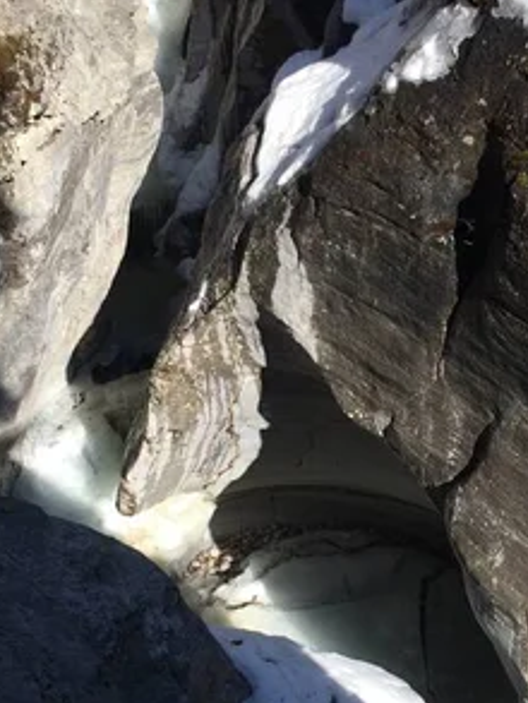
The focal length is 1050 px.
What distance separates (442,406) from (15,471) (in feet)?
14.9

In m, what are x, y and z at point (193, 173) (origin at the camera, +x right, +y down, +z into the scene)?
(-0.72, -1.83, 11.28)

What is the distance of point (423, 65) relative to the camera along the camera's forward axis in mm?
6109

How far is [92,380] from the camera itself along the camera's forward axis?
34.2 feet

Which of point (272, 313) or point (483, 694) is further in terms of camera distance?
point (483, 694)

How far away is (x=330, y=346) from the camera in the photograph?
712cm

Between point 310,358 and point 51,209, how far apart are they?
2.45 metres

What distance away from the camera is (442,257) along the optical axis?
247 inches

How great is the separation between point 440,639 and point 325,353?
145 inches

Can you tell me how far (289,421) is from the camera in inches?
352

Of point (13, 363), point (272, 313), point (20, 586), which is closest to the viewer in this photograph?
point (20, 586)

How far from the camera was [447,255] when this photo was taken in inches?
247

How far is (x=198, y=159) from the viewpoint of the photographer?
462 inches

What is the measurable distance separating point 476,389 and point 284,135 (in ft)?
7.27

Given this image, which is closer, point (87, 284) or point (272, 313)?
point (272, 313)

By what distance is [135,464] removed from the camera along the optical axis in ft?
27.5

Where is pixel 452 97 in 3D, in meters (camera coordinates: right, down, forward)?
(1.06, -1.42, 5.99)

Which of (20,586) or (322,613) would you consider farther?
(322,613)

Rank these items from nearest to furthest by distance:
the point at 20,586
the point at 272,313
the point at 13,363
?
the point at 20,586
the point at 272,313
the point at 13,363

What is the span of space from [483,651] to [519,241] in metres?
5.02

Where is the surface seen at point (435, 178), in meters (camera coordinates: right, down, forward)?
(1.00, -0.99, 6.14)

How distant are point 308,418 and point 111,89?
10.5 ft

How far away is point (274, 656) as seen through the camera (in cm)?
779
